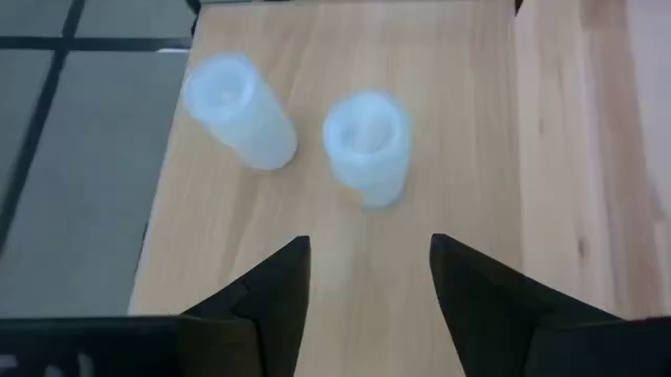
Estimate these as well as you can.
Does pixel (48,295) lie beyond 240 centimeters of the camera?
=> no
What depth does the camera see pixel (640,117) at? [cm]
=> Roughly 31.0 centimeters from the viewpoint.
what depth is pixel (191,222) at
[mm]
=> I'd estimate 185 millimeters.
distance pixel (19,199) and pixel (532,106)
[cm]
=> About 178.6 centimeters.
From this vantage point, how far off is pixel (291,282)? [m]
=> It's roughly 0.079 meters from the lens.
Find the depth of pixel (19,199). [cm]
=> Approximately 134.3 centimeters.
